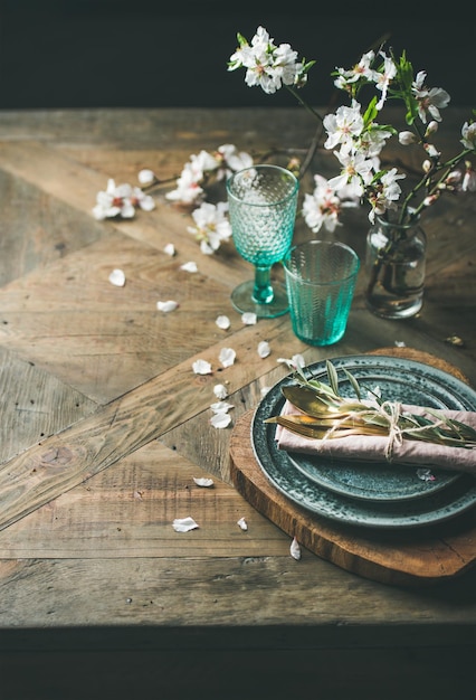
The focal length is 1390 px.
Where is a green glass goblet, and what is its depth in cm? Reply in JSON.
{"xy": [262, 233], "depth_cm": 157.8}
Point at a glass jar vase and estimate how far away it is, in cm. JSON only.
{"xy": [394, 267], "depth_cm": 159.5}
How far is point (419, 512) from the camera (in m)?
1.344
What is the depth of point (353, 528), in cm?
135.1
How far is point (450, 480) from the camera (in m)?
1.362
